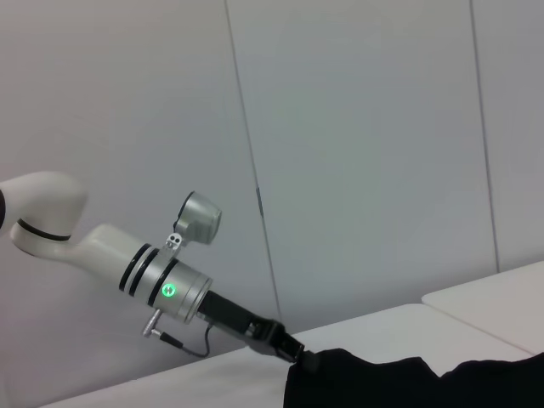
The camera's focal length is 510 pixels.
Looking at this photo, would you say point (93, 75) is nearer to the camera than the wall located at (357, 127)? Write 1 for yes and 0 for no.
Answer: 1
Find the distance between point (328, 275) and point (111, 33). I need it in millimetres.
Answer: about 485 millimetres
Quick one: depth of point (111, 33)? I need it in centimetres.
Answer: about 71.2 centimetres
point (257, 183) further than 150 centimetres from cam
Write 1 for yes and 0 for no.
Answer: 0
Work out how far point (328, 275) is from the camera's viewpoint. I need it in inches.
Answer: about 33.1 inches
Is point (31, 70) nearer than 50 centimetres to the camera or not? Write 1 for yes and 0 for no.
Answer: 0
